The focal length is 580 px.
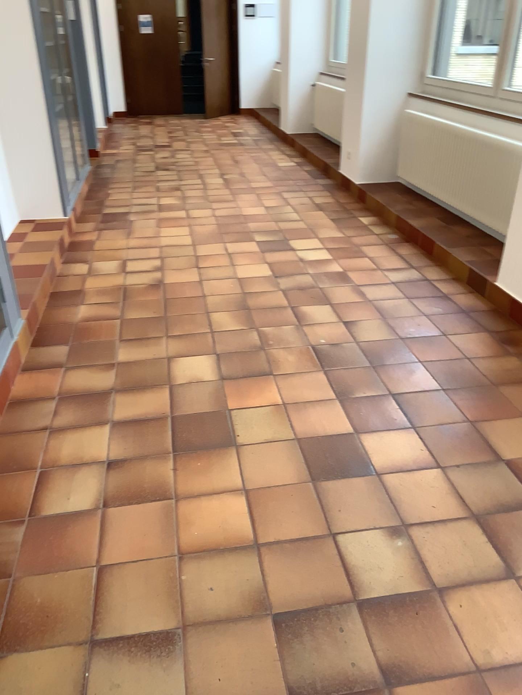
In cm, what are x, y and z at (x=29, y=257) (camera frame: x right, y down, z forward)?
(-154, -55, 386)

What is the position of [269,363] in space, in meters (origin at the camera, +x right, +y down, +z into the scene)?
(0.05, 0.12, 2.87)

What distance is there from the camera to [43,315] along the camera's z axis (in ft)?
11.0

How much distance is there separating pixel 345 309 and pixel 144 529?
76.7 inches

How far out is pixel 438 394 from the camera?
8.65 ft

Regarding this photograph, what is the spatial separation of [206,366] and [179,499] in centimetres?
92

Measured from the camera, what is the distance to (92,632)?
5.18 feet

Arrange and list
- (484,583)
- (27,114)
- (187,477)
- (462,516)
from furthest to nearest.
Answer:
1. (27,114)
2. (187,477)
3. (462,516)
4. (484,583)

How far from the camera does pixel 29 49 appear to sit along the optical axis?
405cm

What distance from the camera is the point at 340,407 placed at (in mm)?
2545

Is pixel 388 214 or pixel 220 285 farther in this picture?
pixel 388 214

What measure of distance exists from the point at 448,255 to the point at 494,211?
1.46 ft

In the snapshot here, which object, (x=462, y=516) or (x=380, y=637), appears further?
(x=462, y=516)

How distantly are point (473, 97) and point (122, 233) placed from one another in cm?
300

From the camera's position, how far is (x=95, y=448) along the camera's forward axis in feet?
7.54

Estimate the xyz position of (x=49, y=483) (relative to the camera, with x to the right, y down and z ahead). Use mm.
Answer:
(-772, 525, 2109)

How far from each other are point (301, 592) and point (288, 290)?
226 centimetres

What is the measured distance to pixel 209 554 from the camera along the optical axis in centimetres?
182

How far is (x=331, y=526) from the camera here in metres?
1.92

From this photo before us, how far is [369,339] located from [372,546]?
144 centimetres

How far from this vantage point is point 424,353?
117 inches

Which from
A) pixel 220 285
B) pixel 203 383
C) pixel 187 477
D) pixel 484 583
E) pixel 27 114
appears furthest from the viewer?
pixel 27 114

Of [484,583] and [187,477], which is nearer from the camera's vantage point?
[484,583]
